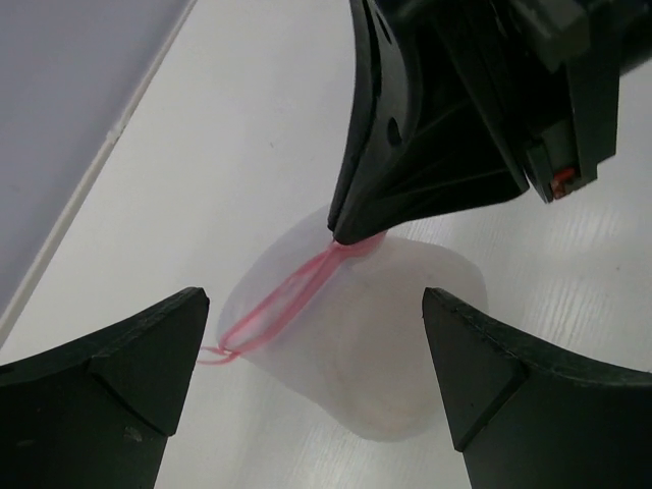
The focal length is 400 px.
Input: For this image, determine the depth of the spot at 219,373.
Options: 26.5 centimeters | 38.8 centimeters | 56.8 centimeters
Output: 38.8 centimeters
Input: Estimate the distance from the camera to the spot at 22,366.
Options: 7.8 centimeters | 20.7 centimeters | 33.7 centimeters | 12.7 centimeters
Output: 7.8 centimeters
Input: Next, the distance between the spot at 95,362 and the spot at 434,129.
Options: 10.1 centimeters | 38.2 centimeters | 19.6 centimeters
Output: 10.1 centimeters
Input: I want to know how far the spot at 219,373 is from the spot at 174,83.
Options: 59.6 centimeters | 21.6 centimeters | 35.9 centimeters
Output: 35.9 centimeters
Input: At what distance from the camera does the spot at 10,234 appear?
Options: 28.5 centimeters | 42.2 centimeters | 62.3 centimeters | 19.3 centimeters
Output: 42.2 centimeters
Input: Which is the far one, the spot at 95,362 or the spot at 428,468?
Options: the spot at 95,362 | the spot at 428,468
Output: the spot at 428,468
